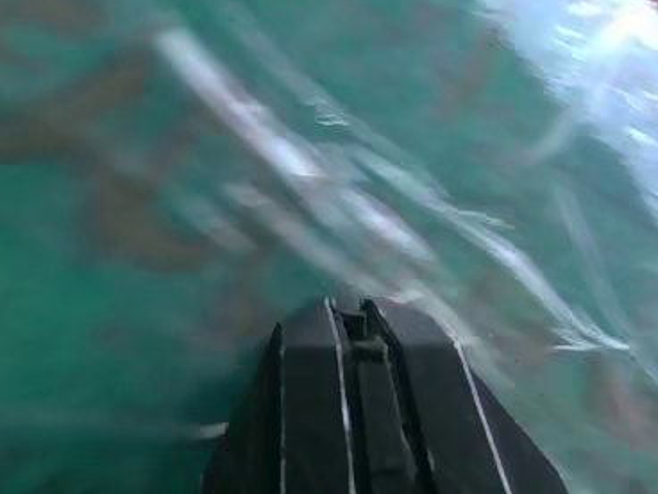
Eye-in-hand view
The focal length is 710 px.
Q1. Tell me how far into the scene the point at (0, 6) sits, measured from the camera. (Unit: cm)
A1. It's roughly 9.2 cm from the lens.

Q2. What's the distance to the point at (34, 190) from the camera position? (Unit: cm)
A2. I'd estimate 8.7 cm.

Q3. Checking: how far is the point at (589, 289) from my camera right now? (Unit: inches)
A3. I'd say 5.2 in.

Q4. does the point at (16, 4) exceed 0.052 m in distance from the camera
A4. Yes

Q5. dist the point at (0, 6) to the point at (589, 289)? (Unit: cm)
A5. They're about 10.8 cm apart.

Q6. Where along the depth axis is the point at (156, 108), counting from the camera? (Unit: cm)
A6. Roughly 10.0 cm from the viewpoint.

